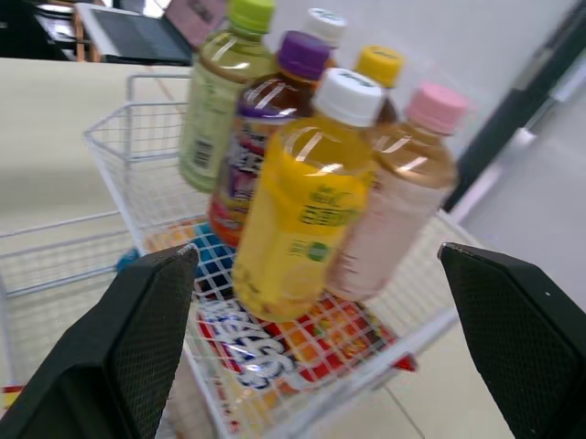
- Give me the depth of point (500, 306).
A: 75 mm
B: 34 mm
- A
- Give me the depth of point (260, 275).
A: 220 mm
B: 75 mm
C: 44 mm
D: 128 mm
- A
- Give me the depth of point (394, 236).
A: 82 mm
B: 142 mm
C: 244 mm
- C
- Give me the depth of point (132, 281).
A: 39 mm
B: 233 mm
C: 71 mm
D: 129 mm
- C
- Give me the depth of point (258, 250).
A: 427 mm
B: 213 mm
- B
